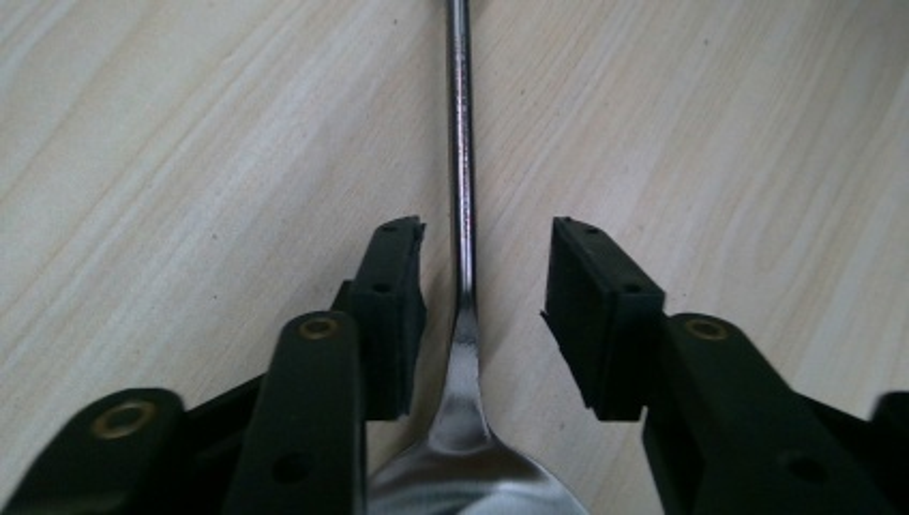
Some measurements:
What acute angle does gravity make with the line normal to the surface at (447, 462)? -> 19 degrees.
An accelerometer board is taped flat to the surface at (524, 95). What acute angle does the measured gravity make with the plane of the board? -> 90 degrees.
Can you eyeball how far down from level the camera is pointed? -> 78 degrees.
